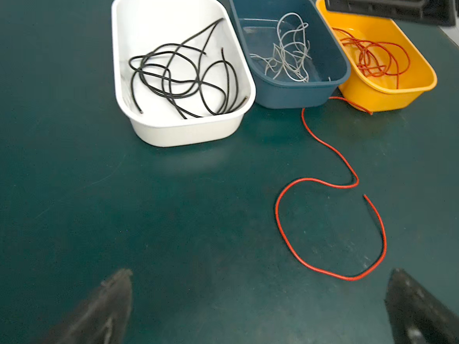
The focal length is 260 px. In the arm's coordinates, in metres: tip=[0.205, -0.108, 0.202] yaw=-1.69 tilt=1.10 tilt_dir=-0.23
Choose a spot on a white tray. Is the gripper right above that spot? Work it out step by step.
White tray: pixel (170, 139)
Spot straight below the gripper: (209, 321)
Error right in the image ≈ -0.065 m
Error up in the image ≈ 0.172 m
Image right, in the arm's axes = (cos(yaw), sin(yaw)) = (cos(-1.69), sin(-1.69)) = (-0.119, -0.993)
Image up, in the arm's axes = (-sin(yaw), cos(yaw)) = (0.993, -0.119)
Move = error right × image right + error up × image up = -0.065 × (-0.119, -0.993) + 0.172 × (0.993, -0.119) = (0.179, 0.044) m
New position = tip + move = (0.205, -0.108) + (0.179, 0.044) = (0.384, -0.064) m
Length of the move = √(0.179² + 0.044²) = 0.184 m
Lined up (within 0.02 m)? 0.184 ≥ 0.02, so no
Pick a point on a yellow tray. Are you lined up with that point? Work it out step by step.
Yellow tray: pixel (394, 98)
Spot straight below the gripper: (209, 321)
Error right in the image ≈ 0.266 m
Error up in the image ≈ 0.277 m
Image right, in the arm's axes = (cos(yaw), sin(yaw)) = (cos(-1.69), sin(-1.69)) = (-0.119, -0.993)
Image up, in the arm's axes = (-sin(yaw), cos(yaw)) = (0.993, -0.119)
Move = error right × image right + error up × image up = 0.266 × (-0.119, -0.993) + 0.277 × (0.993, -0.119) = (0.243, -0.297) m
New position = tip + move = (0.205, -0.108) + (0.243, -0.297) = (0.448, -0.405) m
Length of the move = √(0.243² + (-0.297)²) = 0.384 m
Lined up (within 0.02 m)? 0.384 ≥ 0.02, so no
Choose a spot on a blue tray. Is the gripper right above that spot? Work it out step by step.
Blue tray: pixel (292, 98)
Spot straight below the gripper: (209, 321)
Error right in the image ≈ 0.094 m
Error up in the image ≈ 0.255 m
Image right, in the arm's axes = (cos(yaw), sin(yaw)) = (cos(-1.69), sin(-1.69)) = (-0.119, -0.993)
Image up, in the arm's axes = (-sin(yaw), cos(yaw)) = (0.993, -0.119)
Move = error right × image right + error up × image up = 0.094 × (-0.119, -0.993) + 0.255 × (0.993, -0.119) = (0.242, -0.124) m
New position = tip + move = (0.205, -0.108) + (0.242, -0.124) = (0.447, -0.232) m
Length of the move = √(0.242² + (-0.124)²) = 0.272 m
Lined up (within 0.02 m)? 0.272 ≥ 0.02, so no
